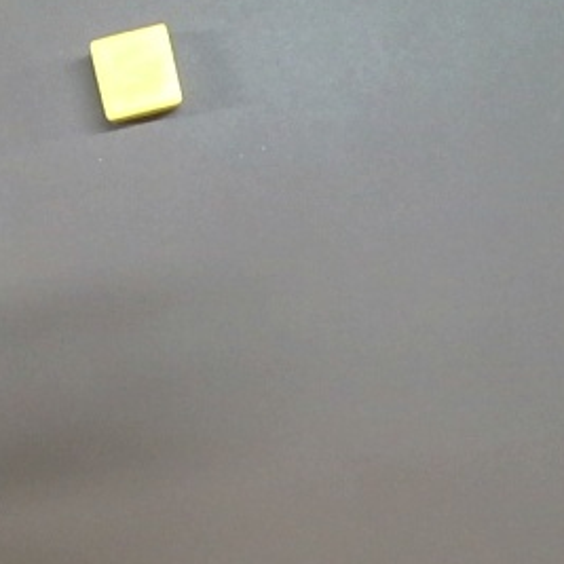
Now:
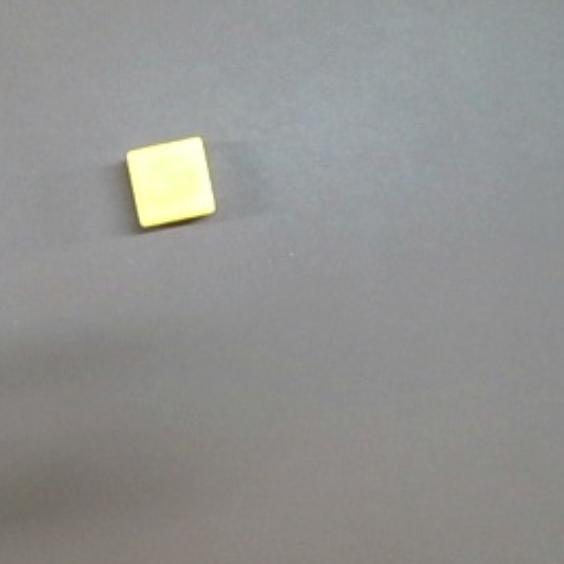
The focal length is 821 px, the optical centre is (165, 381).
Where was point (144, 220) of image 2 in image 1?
[111, 115]
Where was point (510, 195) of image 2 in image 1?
[486, 80]
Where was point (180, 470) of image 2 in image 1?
[157, 371]
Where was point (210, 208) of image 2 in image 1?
[177, 100]
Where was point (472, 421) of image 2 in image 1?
[448, 314]
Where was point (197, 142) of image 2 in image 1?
[161, 30]
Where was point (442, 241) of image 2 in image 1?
[417, 130]
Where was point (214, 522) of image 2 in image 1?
[193, 423]
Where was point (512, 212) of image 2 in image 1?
[488, 97]
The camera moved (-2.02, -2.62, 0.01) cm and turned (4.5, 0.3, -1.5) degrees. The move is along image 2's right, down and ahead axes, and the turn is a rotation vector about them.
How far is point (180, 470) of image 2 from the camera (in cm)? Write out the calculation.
Match in image 1: (157, 371)
Lens distortion: small
Without the rotation = (157, 371) rotated by (-4.5, -0.3, 1.5) degrees = (152, 435)
Disparity in y = 435 - 470 = -35 px
Pixels from centre = 435 - 381 = 54 px
Depth = (focal length * move down - pixels from centre * move ahead) / disparity = (821 * (-2.62) - 54 * 0.01) / (-35) = (-2151.02 - 0.54) / (-35) = -2151.56 / (-35) = 61.5 cm
